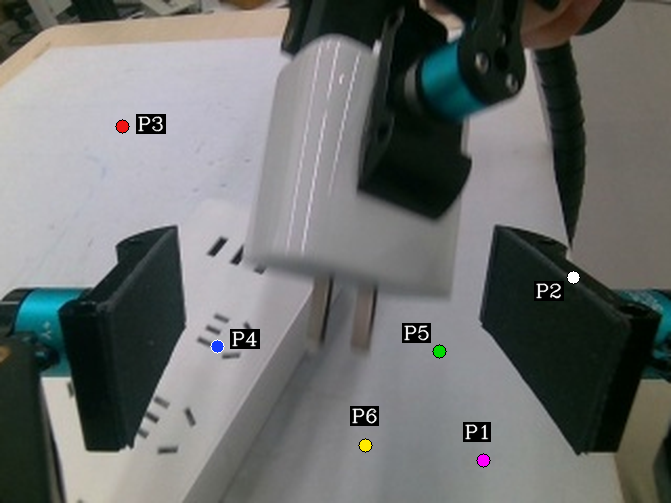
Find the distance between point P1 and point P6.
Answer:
Close to 45 mm.
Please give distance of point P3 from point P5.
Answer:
Looks like 308 mm.
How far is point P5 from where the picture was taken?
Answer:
It's about 212 mm away.
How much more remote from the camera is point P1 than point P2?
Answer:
96 mm more distance.
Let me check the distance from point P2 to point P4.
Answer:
I get 142 mm.
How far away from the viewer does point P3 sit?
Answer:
Depth: 363 mm.
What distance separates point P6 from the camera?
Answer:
It's roughly 186 mm from the lens.
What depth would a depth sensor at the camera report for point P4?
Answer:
187 mm, roughly.
